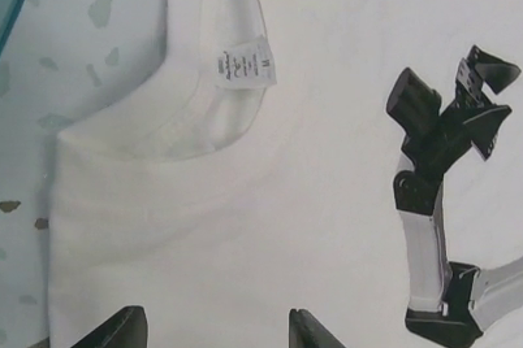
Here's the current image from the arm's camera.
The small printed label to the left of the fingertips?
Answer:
No.
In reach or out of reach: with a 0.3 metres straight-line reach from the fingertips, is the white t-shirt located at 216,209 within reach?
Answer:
Yes.
